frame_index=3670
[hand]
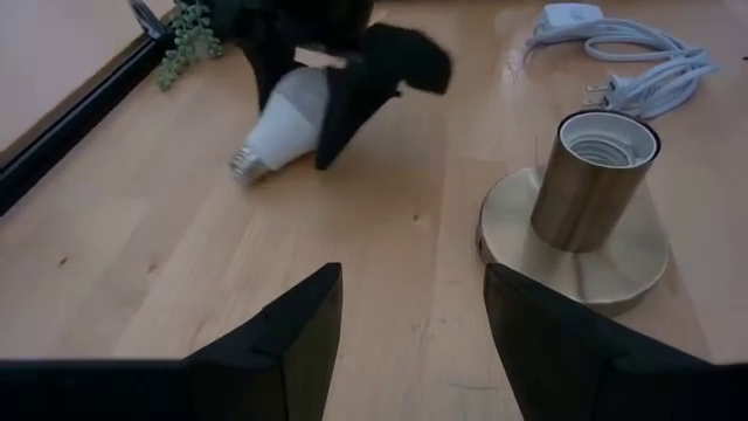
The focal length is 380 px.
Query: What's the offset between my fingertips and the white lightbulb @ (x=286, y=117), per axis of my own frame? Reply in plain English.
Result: The move that takes the tool tip to the white lightbulb @ (x=286, y=117), in its own frame, is 7.5 cm left, 2.9 cm up and 18.2 cm forward.
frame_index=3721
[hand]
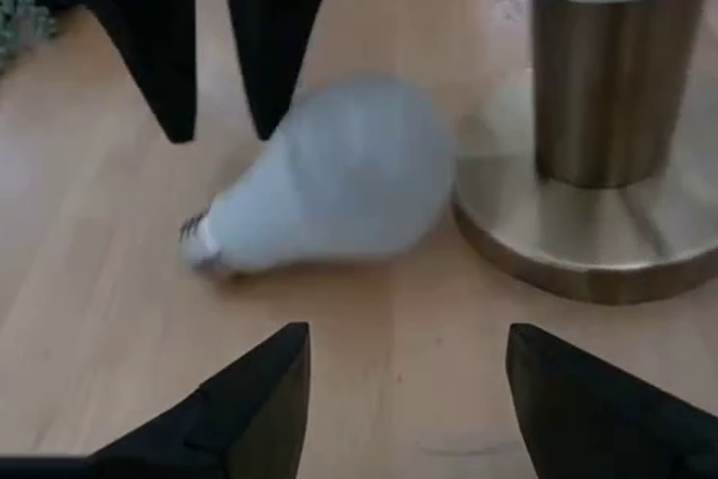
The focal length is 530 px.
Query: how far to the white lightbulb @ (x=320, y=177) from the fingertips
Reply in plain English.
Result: The separation between the fingertips and the white lightbulb @ (x=320, y=177) measures 7.0 cm.
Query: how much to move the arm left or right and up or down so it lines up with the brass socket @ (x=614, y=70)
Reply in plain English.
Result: Centering the claw on the brass socket @ (x=614, y=70) means moving it 5.1 cm right and 5.4 cm up.
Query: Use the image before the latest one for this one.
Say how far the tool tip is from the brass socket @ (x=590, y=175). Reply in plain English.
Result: Straight-line range from the fingertips to the brass socket @ (x=590, y=175): 10.1 cm.
